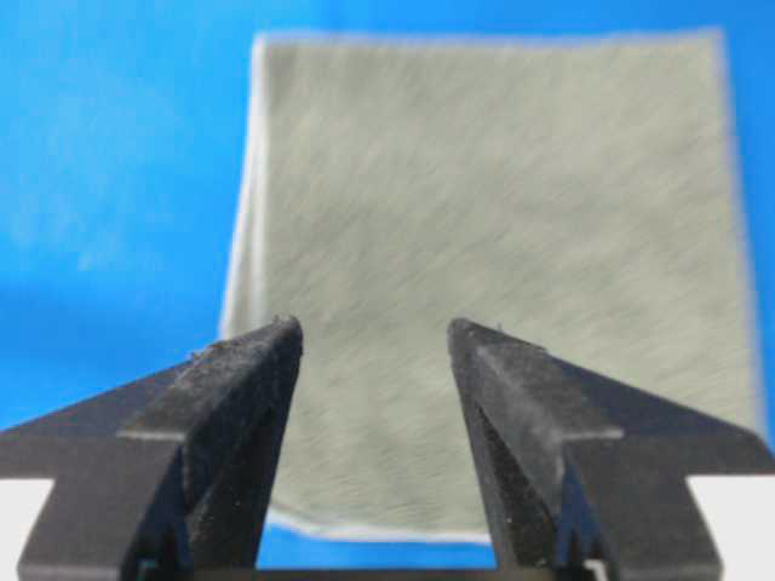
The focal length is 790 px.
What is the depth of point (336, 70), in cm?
40.4
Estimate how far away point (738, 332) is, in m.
0.36
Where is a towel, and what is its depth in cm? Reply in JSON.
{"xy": [484, 218], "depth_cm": 38.3}
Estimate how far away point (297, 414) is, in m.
0.35
